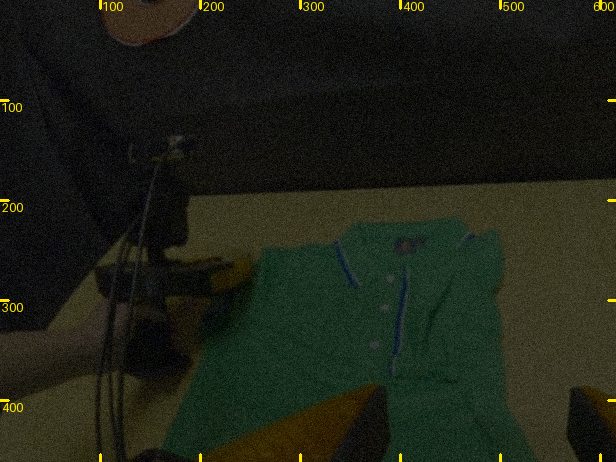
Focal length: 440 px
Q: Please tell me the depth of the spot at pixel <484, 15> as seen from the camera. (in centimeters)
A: 44.1 centimetres.
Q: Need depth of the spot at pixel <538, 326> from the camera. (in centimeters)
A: 36.3 centimetres.
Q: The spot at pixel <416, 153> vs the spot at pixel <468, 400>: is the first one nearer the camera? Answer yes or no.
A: No.
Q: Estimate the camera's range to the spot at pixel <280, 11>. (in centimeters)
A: 55.1 centimetres.
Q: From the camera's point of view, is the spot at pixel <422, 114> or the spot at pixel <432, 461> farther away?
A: The spot at pixel <422, 114>.
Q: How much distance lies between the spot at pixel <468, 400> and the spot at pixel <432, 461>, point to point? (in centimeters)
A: 6.9 centimetres.
